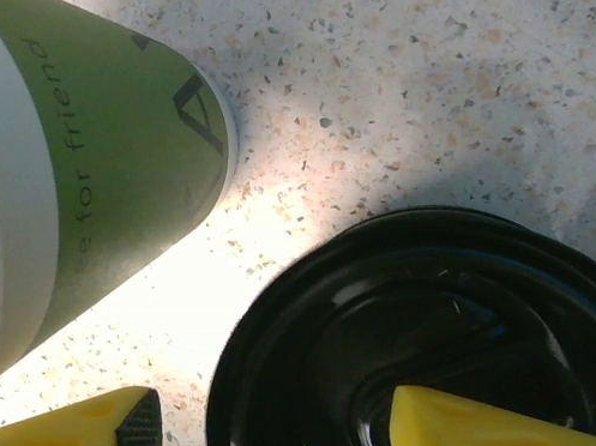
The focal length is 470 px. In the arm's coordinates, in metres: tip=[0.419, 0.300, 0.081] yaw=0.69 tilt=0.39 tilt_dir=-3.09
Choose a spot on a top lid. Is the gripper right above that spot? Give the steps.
Top lid: pixel (396, 338)
Where the gripper would land: (302, 354)
Offset right in the image ≈ 0.021 m
Offset up in the image ≈ 0.003 m
Image right, in the arm's axes = (cos(yaw), sin(yaw)) = (cos(0.69), sin(0.69)) = (0.771, 0.637)
Image up, in the arm's axes = (-sin(yaw), cos(yaw)) = (-0.637, 0.771)
Move = offset right * image right + offset up * image up = 0.021 * (0.771, 0.637) + 0.003 * (-0.637, 0.771) = (0.014, 0.016) m
New position = tip + move = (0.419, 0.300) + (0.014, 0.016) = (0.433, 0.316) m
Length of the move = sqrt(0.014^2 + 0.016^2) = 0.021 m
Lined up (within 0.02 m)? 0.021 >= 0.02, so no
